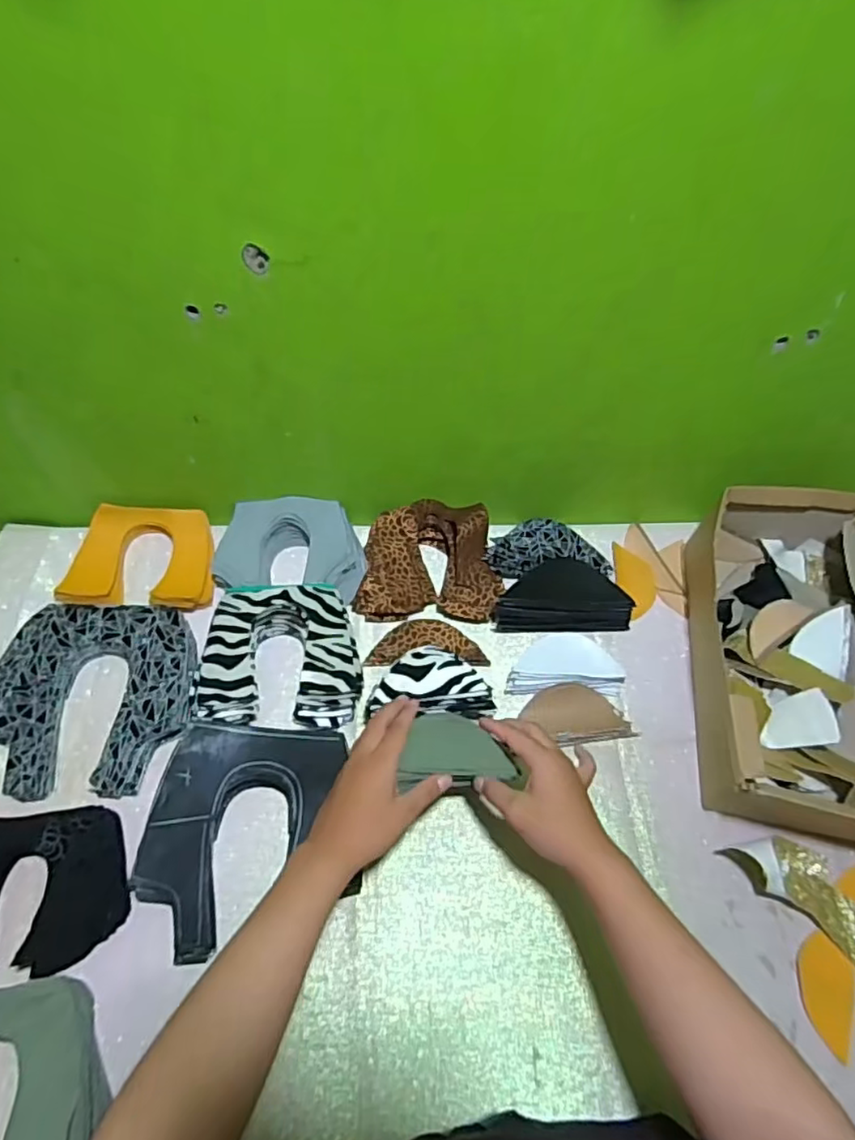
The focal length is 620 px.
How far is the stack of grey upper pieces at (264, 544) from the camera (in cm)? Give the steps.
Edges: (213, 558), (365, 558)
Real span ~ 17.3 cm
Apparent span = 365 - 213 = 152 px
Distance from the camera = focal length * real span / apparent span = 620 * 17.3 / 152 = 70.6 cm
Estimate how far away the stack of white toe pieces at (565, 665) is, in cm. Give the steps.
Edges: (509, 674), (625, 675)
Real span ~ 12.4 cm
Apparent span = sqrt((625 - 509)**2 + (675 - 674)**2) = 116 px
Distance from the camera = focal length * real span / apparent span = 620 * 12.4 / 116 = 66.3 cm
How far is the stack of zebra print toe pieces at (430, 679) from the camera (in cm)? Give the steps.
Edges: (364, 709), (496, 707)
Real span ~ 13.1 cm
Apparent span = sqrt((496 - 364)**2 + (709 - 707)**2) = 132 px
Distance from the camera = focal length * real span / apparent span = 620 * 13.1 / 132 = 61.5 cm
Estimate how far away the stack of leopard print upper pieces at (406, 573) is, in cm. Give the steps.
Edges: (357, 589), (503, 589)
Real span ~ 16.6 cm
Apparent span = 503 - 357 = 146 px
Distance from the camera = focal length * real span / apparent span = 620 * 16.6 / 146 = 70.5 cm
